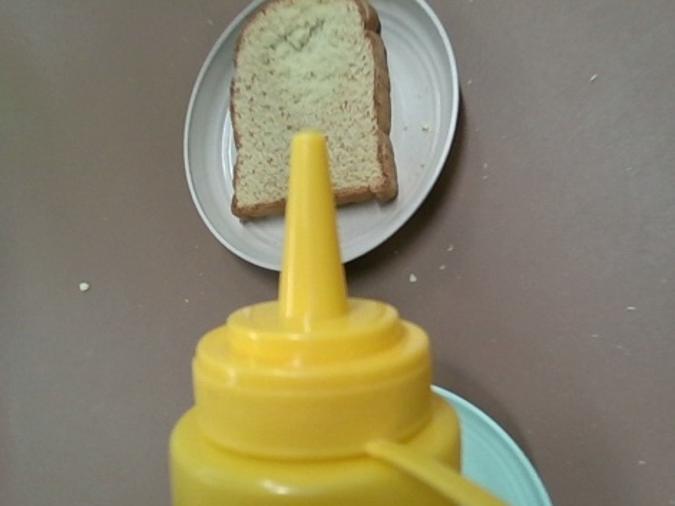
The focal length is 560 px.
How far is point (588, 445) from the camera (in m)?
0.300
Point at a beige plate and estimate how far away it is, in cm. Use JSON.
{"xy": [424, 98], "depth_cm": 34.8}
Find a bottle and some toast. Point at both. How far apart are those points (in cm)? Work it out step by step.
Bottle: at (303, 470), depth: about 8.0 cm
Toast: at (307, 98), depth: about 36.2 cm
Offset across the image: about 16.9 cm
Depth offset = 36.2 - 8.0 = 28.2 cm
Distance = sqrt(offset across the image^2 + depth offset^2) = sqrt(16.9^2 + 28.2^2) = 32.9 cm
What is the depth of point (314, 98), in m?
0.360
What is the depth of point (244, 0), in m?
0.418
